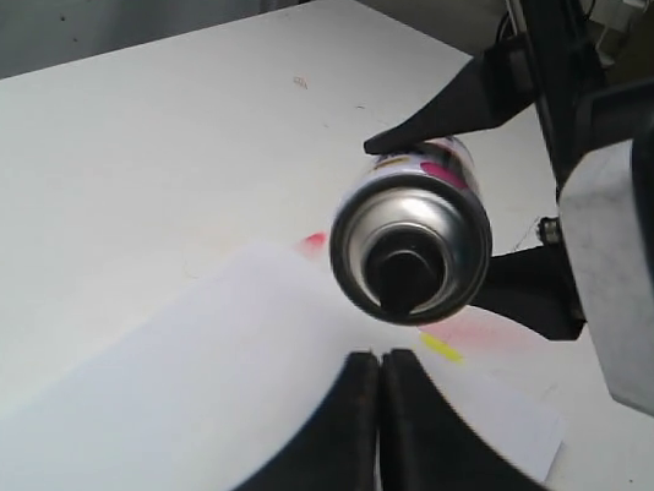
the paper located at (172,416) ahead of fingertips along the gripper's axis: 157mm.
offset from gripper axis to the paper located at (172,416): Left: 104mm; down: 110mm.
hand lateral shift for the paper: Left: 104mm.
